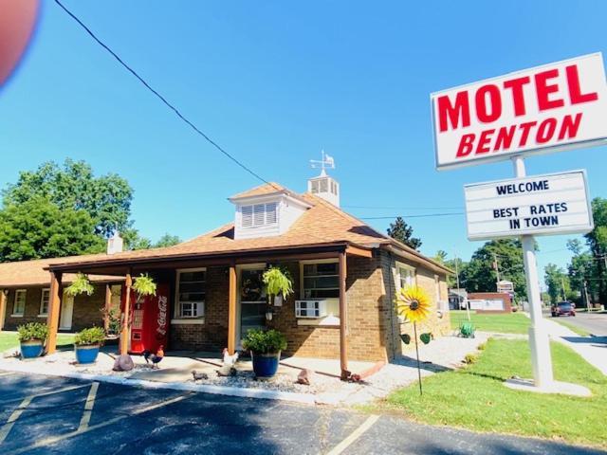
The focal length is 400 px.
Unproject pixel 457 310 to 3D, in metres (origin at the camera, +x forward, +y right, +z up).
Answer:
(63.28, 24.65, -13.27)

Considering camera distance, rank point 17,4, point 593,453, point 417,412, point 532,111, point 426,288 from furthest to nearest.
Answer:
point 426,288 → point 532,111 → point 417,412 → point 593,453 → point 17,4

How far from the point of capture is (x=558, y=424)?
5.59m

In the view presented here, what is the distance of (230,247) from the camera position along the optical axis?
1211 cm

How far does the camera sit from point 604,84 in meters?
8.16

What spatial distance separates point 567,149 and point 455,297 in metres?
62.2

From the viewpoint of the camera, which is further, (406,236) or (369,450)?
(406,236)

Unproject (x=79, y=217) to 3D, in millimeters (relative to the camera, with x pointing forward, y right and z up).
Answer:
(40094, -22730, 1009)

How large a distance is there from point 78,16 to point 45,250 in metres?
37.6

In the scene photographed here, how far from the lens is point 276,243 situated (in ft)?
37.2

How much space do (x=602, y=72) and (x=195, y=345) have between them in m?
12.9

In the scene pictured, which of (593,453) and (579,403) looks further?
(579,403)

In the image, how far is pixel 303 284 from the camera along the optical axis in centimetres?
1173

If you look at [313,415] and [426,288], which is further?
[426,288]

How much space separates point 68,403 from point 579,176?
10866 millimetres

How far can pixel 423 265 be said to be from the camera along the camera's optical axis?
51.4 ft

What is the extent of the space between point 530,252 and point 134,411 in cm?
838

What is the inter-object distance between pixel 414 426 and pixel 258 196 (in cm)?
914

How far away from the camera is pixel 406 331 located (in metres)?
12.4

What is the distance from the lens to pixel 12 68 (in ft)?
4.36

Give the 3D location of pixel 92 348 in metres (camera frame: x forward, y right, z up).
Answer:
(10.65, -5.68, -3.25)

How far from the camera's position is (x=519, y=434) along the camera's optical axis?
5320mm

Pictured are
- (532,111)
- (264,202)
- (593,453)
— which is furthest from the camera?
(264,202)
